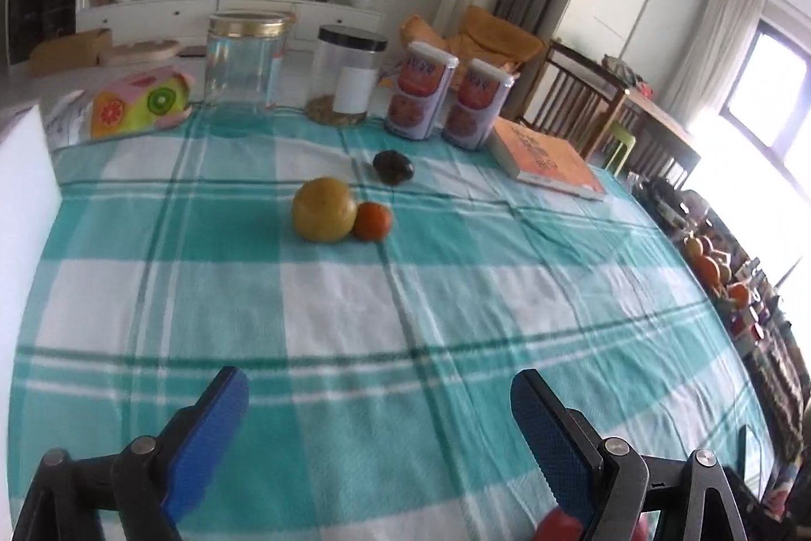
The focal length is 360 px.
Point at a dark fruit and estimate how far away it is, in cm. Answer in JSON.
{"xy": [393, 167], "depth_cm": 33.2}
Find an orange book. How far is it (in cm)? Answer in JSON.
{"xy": [546, 157], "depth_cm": 47.4}
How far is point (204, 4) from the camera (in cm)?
167.9
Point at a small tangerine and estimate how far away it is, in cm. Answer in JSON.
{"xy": [373, 221], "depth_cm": 27.2}
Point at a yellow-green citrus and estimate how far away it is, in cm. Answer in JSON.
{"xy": [324, 209], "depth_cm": 24.2}
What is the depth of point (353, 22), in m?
2.087
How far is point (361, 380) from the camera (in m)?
0.204
